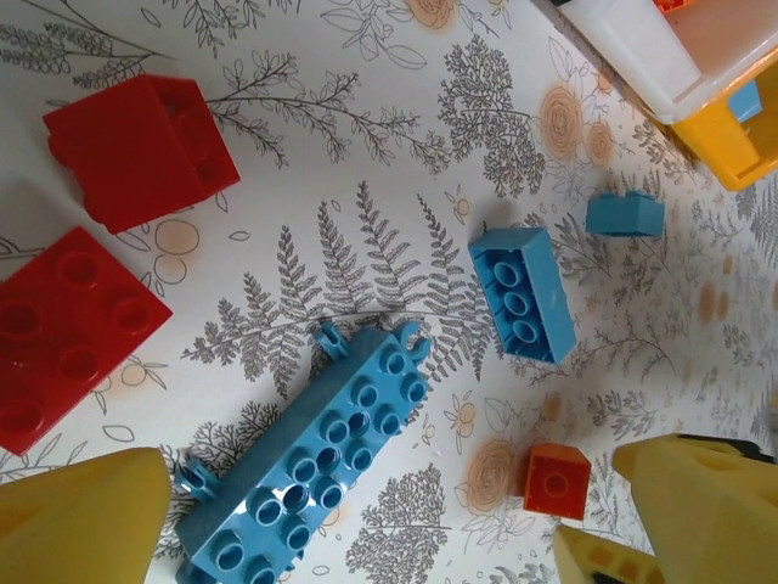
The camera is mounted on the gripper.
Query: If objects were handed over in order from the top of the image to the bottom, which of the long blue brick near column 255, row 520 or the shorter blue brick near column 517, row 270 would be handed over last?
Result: The long blue brick
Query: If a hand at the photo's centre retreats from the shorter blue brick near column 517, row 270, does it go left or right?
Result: Left
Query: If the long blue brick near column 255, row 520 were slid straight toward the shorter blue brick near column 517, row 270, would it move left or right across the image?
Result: Right
